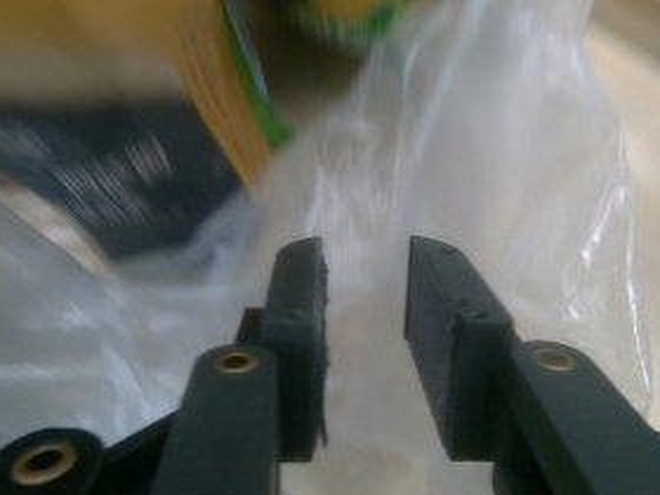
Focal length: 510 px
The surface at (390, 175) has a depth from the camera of 18.2 cm.
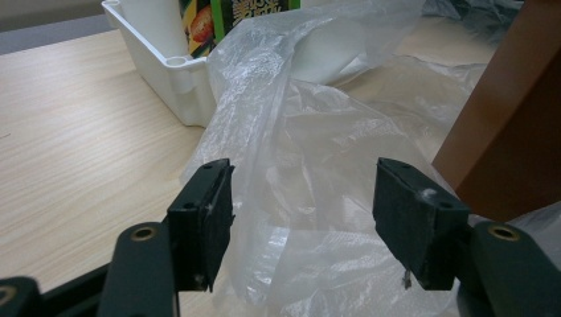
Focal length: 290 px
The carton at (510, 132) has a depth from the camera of 12.2 cm.
